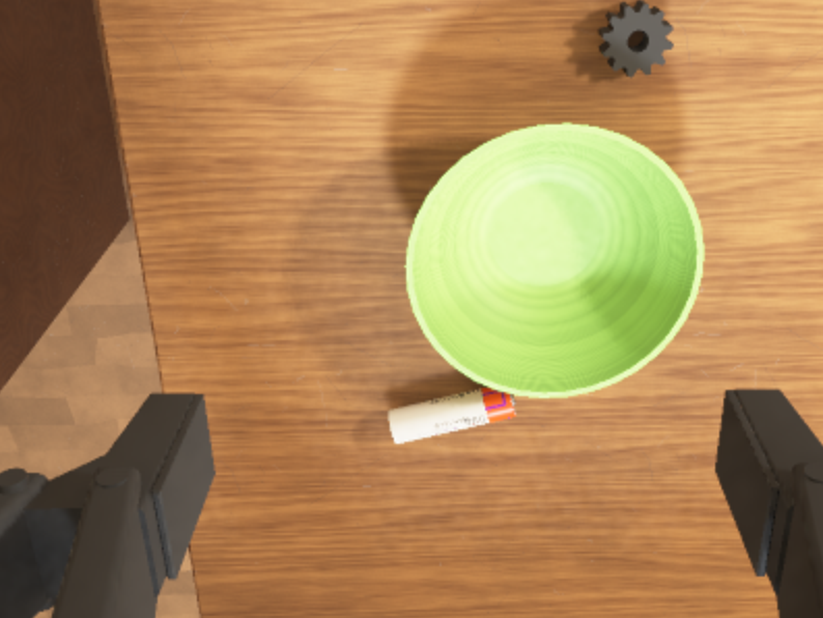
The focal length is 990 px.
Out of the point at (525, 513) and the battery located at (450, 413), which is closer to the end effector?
battery located at (450, 413)
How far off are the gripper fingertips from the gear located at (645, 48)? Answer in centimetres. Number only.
30.6
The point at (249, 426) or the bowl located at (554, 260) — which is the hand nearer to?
bowl located at (554, 260)
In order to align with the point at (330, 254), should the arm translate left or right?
left
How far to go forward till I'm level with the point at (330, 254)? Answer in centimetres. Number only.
30.2
